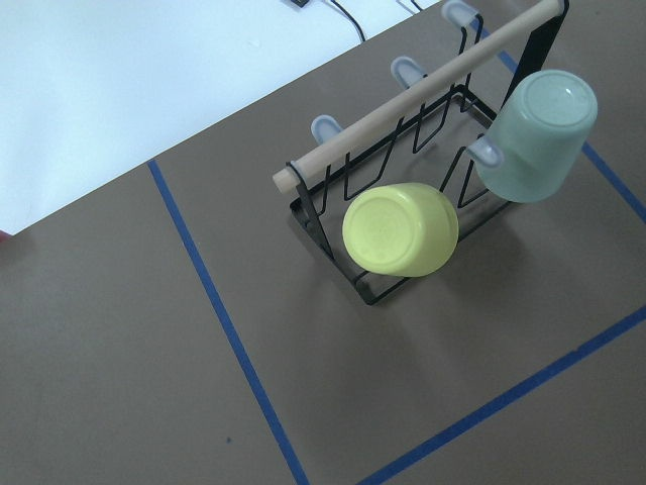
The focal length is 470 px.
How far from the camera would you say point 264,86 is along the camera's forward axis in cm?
67.9

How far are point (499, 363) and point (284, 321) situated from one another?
204mm

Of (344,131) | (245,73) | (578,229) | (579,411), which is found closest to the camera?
(344,131)

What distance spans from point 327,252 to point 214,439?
0.205 m

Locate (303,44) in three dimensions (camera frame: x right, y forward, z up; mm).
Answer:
(-29, 694, 296)

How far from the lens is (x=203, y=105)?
680 millimetres

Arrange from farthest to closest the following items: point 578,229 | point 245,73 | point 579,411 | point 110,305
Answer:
point 245,73 > point 110,305 > point 578,229 > point 579,411

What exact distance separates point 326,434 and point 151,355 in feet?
0.620

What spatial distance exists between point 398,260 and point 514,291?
0.616ft

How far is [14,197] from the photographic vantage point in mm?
666

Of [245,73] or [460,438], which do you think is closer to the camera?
[460,438]

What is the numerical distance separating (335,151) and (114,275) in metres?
0.308

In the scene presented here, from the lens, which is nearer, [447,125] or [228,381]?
[228,381]

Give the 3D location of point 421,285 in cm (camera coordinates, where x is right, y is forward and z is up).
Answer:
(9.6, 45.8, -4.0)

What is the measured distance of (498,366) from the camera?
1.399 ft

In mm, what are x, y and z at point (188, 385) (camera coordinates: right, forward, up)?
(-130, 453, -136)

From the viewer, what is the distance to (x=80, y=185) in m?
0.659

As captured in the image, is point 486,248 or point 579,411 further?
point 486,248

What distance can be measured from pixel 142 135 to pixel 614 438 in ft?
2.172

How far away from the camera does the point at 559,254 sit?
45.3 cm

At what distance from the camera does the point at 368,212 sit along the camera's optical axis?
31.7 centimetres

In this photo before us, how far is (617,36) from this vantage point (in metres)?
0.518

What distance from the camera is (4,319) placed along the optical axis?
19.51 inches
